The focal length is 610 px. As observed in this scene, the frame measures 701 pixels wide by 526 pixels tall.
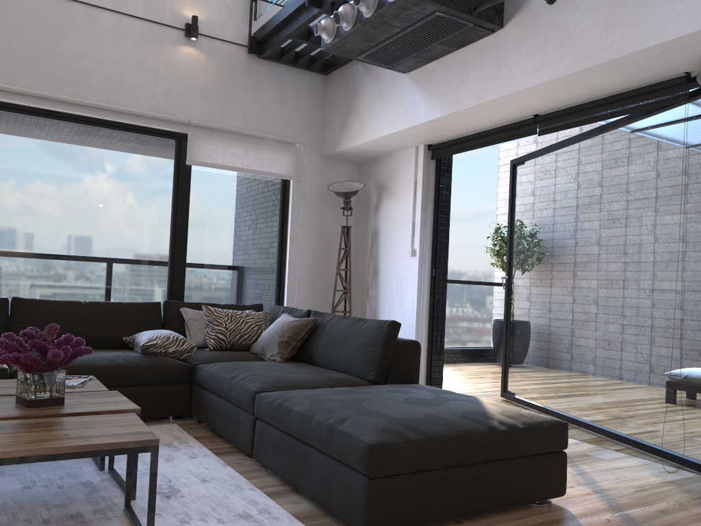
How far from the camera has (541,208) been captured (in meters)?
4.79

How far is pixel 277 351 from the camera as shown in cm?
384

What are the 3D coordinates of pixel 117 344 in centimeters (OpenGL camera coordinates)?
(-158, -49, -411)

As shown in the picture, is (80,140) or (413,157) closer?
(80,140)

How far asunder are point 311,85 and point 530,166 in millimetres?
2077

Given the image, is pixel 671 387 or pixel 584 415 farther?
pixel 584 415

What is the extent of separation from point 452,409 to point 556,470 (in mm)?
501

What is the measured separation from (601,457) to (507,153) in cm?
592

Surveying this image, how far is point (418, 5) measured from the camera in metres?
3.43

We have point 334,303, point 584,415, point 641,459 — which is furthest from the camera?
point 334,303

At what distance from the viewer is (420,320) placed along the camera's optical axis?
4917mm

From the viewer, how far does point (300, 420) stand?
2.45 metres

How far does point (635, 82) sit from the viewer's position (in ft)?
10.9

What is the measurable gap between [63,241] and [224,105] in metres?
1.68

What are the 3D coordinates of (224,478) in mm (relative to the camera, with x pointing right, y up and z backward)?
(-543, -890, -2624)

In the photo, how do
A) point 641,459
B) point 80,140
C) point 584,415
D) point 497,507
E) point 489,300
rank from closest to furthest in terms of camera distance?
point 497,507
point 641,459
point 584,415
point 80,140
point 489,300

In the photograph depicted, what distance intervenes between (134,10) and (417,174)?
8.39ft

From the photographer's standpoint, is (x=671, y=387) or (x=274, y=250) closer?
(x=671, y=387)

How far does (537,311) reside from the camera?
4.76 metres

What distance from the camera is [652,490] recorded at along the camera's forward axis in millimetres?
2764

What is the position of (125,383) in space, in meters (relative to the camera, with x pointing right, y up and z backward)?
(-1.30, -0.64, -3.51)

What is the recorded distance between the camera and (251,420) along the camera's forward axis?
9.50 ft

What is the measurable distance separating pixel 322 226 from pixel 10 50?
2.75 m
